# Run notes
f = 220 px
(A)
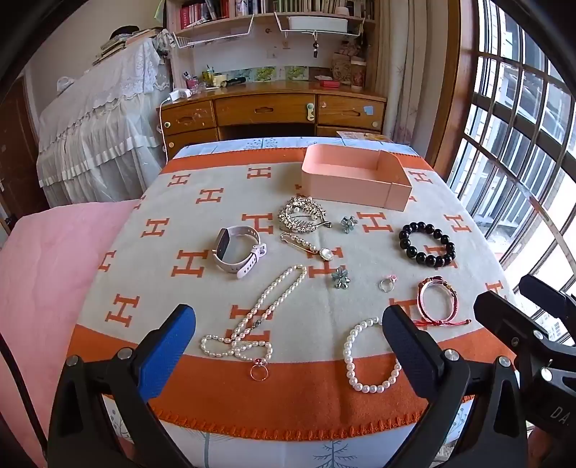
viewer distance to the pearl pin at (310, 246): 27.4 centimetres.
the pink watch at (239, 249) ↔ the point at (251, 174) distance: 18.9 centimetres.
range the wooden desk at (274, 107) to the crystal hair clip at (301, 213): 83.1 centimetres.
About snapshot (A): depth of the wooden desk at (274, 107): 90.0 centimetres.
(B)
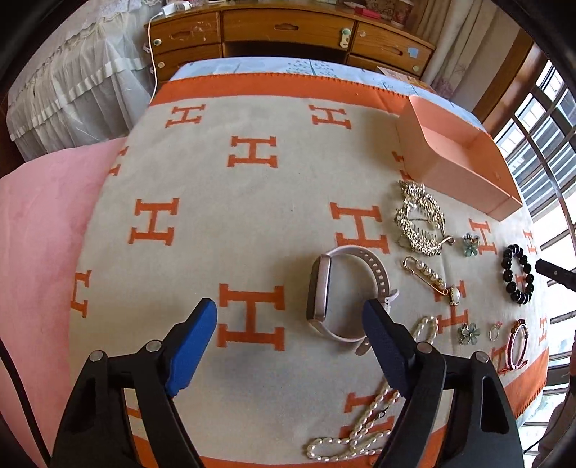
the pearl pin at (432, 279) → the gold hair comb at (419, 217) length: 6.0 centimetres.
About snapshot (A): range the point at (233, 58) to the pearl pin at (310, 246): 151.4 centimetres.
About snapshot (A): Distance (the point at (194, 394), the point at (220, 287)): 12.5 centimetres.
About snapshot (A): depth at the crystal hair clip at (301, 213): 32.6 centimetres.
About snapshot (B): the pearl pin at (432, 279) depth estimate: 15.7 centimetres.
